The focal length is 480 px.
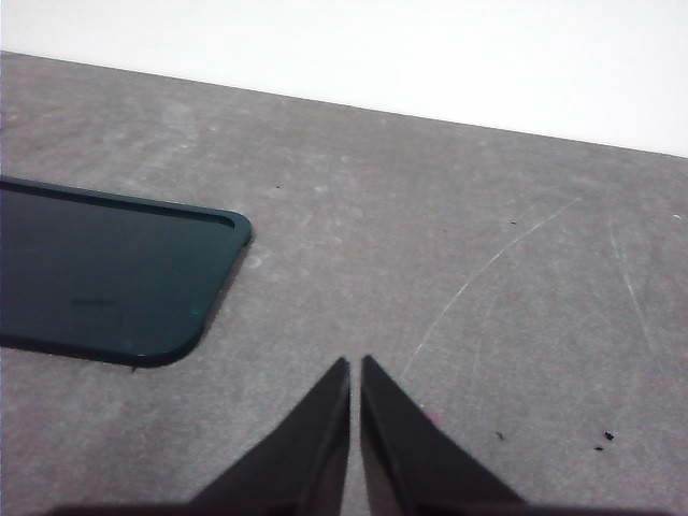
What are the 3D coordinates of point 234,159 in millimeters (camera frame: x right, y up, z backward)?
(-119, 98, -492)

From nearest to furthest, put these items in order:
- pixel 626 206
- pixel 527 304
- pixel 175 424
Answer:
pixel 175 424
pixel 527 304
pixel 626 206

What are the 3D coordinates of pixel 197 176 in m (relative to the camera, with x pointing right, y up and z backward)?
(-0.144, 0.074, -0.449)

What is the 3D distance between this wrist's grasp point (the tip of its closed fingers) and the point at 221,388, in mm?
153

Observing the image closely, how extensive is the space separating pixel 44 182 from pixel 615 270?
48.2 centimetres

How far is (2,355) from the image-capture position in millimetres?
253

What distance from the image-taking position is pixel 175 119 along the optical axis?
0.558m

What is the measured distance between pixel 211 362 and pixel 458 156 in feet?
1.362

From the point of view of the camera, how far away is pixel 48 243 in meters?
0.332

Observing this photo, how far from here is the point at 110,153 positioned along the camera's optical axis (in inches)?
18.34

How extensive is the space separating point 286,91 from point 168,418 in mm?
538

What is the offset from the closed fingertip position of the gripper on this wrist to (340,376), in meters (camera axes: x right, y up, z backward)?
(-0.004, 0.003, 0.015)

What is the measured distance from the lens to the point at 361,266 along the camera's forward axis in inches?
14.37

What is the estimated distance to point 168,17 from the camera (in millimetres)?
638

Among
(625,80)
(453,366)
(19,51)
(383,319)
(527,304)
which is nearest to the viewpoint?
(453,366)

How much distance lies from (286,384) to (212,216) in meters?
0.174

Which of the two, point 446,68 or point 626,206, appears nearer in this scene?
point 626,206

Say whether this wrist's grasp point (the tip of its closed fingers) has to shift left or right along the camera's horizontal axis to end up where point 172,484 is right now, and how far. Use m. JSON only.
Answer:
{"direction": "left", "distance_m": 0.078}

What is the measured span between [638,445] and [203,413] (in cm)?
22.7

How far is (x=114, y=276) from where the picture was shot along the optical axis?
1.020 ft

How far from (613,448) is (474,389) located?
0.246 ft

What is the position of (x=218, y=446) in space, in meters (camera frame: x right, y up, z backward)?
(-0.062, -0.089, -0.226)

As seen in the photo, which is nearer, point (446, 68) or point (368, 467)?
point (368, 467)

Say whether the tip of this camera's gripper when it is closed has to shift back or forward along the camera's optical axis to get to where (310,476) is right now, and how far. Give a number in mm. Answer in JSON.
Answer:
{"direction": "back", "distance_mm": 51}

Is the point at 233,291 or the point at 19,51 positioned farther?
the point at 19,51

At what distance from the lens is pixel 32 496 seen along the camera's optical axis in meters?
0.196

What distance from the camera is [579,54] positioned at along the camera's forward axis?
24.39 inches
